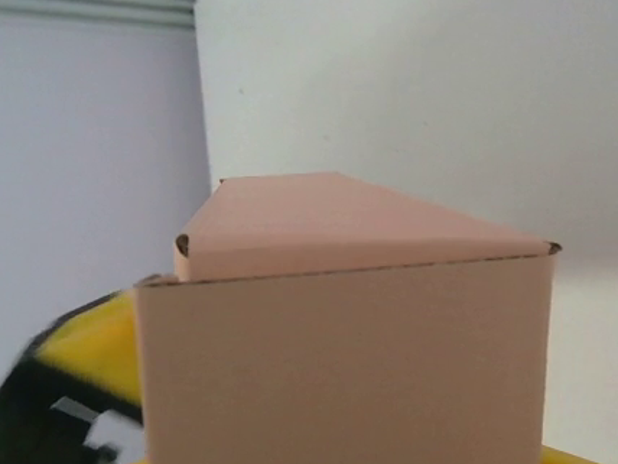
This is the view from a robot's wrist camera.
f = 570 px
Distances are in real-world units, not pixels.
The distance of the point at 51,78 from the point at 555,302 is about 24.5 inches.
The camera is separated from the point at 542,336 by 2.3 inches.
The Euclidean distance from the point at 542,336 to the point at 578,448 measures 7.4 inches.
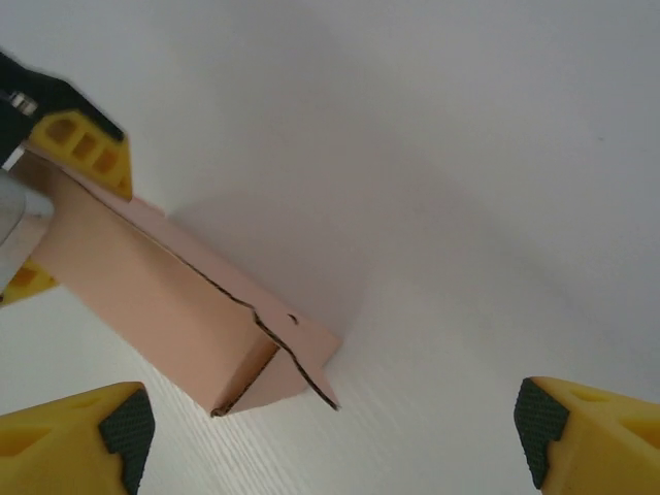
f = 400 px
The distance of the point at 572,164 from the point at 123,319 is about 9.4 inches.
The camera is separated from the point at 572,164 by 8.9 inches.
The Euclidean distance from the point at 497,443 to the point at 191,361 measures 6.2 inches.
